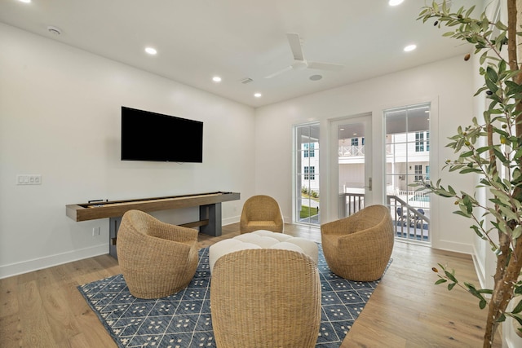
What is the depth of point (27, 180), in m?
2.865
